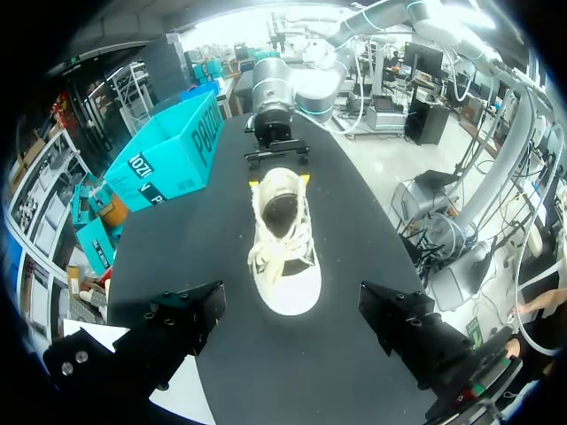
Question: I'd like to know the distance between the surface at x=335, y=233 and the surface at x=344, y=119. (Unit: mm) A rough figure will do.
Answer: approx. 2021 millimeters

Question: Depth comparison between the surface at x=289, y=70 and the surface at x=384, y=229: which is farther?
Answer: the surface at x=289, y=70

Question: Relative to the camera, is the surface at x=224, y=235 nearer than the surface at x=415, y=246?
Answer: yes

Question: Distance from camera to the surface at x=335, y=233: does it exceed 100 millimeters?
Answer: yes

Question: Measured from the camera, is the surface at x=344, y=119 farther than the surface at x=225, y=333?
Answer: yes

